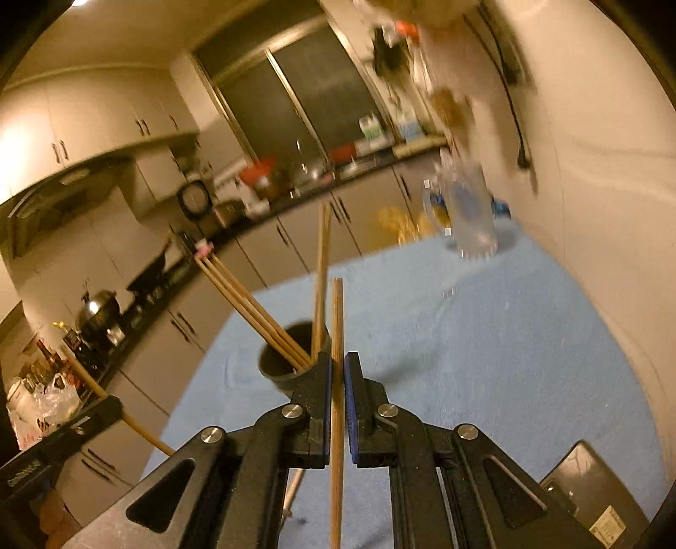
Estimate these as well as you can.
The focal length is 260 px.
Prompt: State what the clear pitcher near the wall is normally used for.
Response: It is normally used for holding and pouring drinks such as water.

Prompt: Find the distance between the cup at 275,363 and the camera.
Response: Around 0.264 metres.

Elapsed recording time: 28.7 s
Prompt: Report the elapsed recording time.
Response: The elapsed recording time is 28.7 s.

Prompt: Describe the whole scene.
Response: A tilted view shows a kitchen with a blue table in front of a black gripper. The gripper's jaws are around a thin wooden stick, with a dark cup of similar sticks behind it and a clear pitcher farther back. Pale cabinets, a dark countertop with cookware and a window fill the background.

Prompt: What's the extra depth of point 211,142 beyond the point at 291,203?
Response: 0.270 metres farther.

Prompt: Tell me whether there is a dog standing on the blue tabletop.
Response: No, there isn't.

